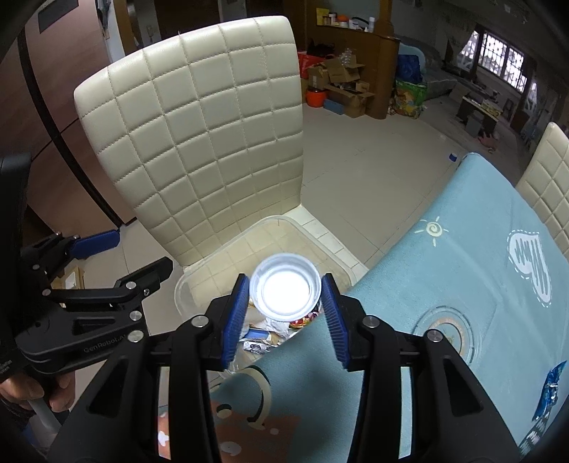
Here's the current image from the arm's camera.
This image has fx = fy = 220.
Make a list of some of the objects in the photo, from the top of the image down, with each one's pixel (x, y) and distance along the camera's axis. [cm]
1. blue bag: [408, 68]; 162.0 cm
2. cardboard box: [338, 73]; 159.3 cm
3. cardboard box: [318, 78]; 172.7 cm
4. cardboard box: [361, 86]; 163.4 cm
5. orange bucket: [314, 99]; 190.4 cm
6. cardboard box: [354, 104]; 172.8 cm
7. blue storage box: [336, 108]; 186.0 cm
8. cream leather chair: [200, 131]; 33.2 cm
9. blue plastic packet: [253, 333]; 41.8 cm

